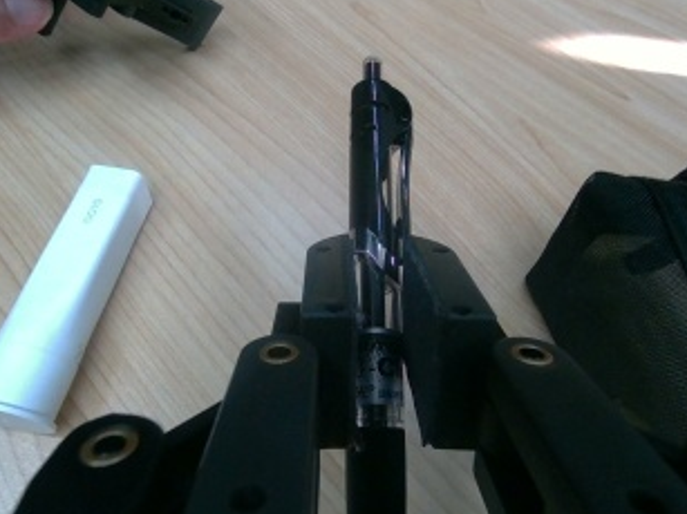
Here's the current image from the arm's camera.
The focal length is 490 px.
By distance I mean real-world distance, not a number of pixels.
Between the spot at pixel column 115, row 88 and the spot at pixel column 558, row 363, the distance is 8.8 inches.
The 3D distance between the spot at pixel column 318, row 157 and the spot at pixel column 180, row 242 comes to 2.7 inches.
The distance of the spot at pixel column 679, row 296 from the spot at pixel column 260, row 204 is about 5.5 inches.
